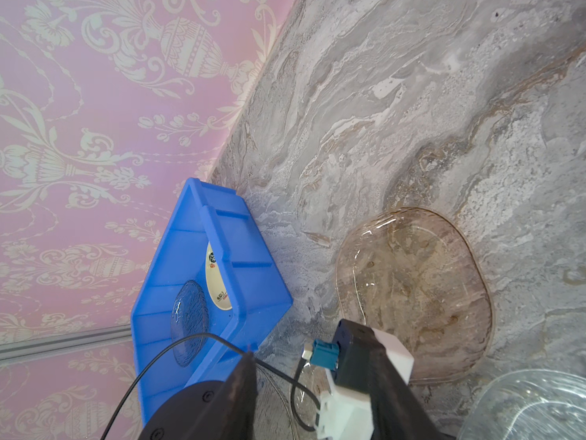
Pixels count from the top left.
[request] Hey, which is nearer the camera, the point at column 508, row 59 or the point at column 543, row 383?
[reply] the point at column 543, row 383
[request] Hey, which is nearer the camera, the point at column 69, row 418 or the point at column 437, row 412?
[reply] the point at column 437, row 412
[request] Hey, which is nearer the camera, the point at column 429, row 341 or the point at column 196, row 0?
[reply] the point at column 429, row 341
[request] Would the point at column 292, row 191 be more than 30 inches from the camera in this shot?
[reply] no
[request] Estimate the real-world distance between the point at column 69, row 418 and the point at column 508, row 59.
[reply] They're about 44.6 inches apart.
